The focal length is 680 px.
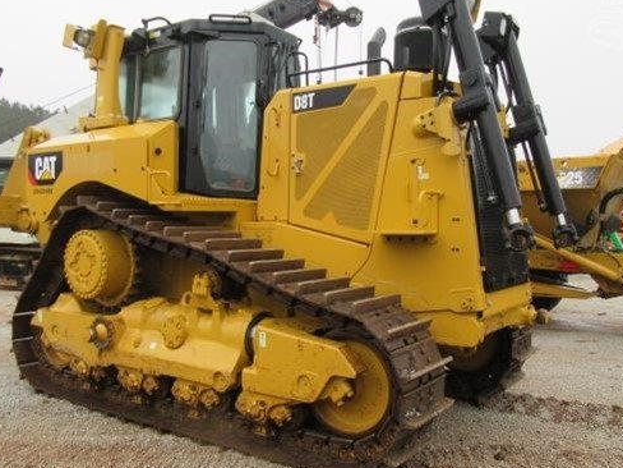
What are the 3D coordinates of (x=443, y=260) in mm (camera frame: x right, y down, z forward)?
(785, 155, 3989)

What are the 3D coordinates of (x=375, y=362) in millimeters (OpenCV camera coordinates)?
(364, 724, 3792)

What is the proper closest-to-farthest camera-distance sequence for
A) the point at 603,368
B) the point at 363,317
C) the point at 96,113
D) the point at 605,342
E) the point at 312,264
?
the point at 363,317 < the point at 312,264 < the point at 96,113 < the point at 603,368 < the point at 605,342

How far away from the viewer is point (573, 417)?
497cm

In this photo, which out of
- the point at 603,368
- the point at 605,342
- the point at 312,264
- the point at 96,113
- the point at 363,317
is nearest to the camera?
the point at 363,317

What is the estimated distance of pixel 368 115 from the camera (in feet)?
14.0

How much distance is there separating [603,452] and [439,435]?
104cm

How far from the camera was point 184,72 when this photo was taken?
4998 millimetres

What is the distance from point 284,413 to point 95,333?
1.65m

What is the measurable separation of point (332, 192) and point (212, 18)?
1.62 metres

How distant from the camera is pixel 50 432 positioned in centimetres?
458

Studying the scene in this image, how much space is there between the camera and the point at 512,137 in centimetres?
483

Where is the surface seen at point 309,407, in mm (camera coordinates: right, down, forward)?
(-11, 1059, 4117)

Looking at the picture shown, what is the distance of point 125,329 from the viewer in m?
4.85

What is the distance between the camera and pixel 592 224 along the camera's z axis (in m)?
8.41

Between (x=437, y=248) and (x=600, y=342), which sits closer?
(x=437, y=248)

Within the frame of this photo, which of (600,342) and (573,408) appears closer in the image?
(573,408)

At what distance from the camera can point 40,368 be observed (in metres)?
5.59

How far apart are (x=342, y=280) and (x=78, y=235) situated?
6.91 feet

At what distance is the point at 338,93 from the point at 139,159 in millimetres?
1504

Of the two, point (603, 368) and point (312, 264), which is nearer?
point (312, 264)

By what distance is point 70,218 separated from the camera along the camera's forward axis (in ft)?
17.5

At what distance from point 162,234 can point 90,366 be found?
1.25m
